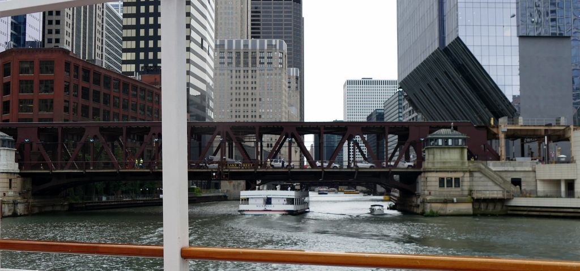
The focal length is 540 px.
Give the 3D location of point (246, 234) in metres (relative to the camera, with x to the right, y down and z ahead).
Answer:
(-4.13, 9.36, 51.19)

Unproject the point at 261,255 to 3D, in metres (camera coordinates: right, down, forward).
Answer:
(-0.33, 1.41, 6.39)

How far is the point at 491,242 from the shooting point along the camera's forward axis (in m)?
45.3

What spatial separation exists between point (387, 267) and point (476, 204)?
7754 cm

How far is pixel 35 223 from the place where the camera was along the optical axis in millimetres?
60469

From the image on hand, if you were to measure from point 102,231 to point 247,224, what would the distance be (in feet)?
59.1

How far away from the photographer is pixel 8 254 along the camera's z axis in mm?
35688

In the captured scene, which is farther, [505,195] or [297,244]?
[505,195]

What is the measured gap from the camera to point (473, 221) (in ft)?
217

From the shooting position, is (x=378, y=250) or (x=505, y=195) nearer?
(x=378, y=250)

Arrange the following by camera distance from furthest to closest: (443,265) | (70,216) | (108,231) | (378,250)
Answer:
(70,216) → (108,231) → (378,250) → (443,265)

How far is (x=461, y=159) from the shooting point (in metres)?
79.9

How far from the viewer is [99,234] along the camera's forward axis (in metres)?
48.2

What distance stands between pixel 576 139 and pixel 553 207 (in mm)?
12676

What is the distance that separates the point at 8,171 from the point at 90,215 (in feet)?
46.9

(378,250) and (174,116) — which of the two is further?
(378,250)

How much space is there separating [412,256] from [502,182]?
7825 centimetres

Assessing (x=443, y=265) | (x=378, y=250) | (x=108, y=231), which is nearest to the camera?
(x=443, y=265)

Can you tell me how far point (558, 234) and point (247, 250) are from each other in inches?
2055

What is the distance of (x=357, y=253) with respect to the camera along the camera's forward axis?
6.14 metres

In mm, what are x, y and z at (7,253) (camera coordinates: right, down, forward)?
(-18586, 7758, 35719)

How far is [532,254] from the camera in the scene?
39.0 meters

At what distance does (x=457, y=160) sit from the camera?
7956 centimetres
